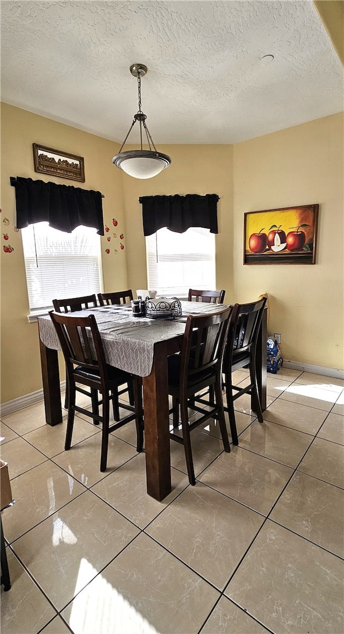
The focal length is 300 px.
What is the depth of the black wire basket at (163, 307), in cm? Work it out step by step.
Opposite edges: (145, 309), (181, 308)
True size ~ 27.9 cm
Size in the image = sqrt((181 - 145)**2 + (309 - 308)**2) = 36 px
Distance = focal length * true size / size in the image = 300 * 27.9 / 36 = 232.5 cm
